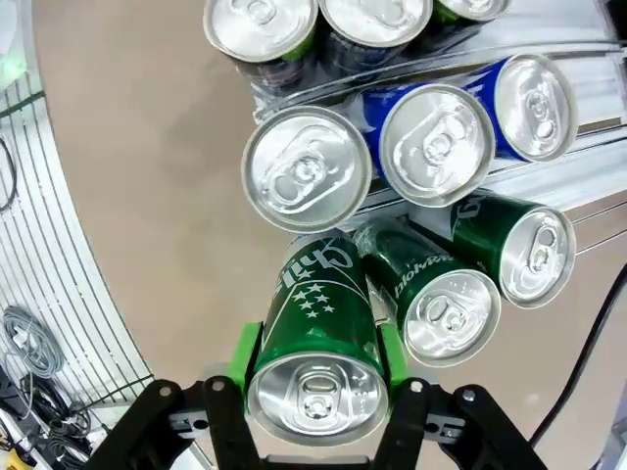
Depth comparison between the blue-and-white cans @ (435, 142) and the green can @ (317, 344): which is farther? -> the blue-and-white cans
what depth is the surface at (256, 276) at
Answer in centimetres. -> 30.3 centimetres
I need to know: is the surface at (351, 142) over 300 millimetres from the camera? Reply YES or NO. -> NO
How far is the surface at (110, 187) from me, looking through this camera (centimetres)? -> 28.2 centimetres
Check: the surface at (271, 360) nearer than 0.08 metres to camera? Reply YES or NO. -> NO
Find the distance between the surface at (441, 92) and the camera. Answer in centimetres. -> 12.8 centimetres
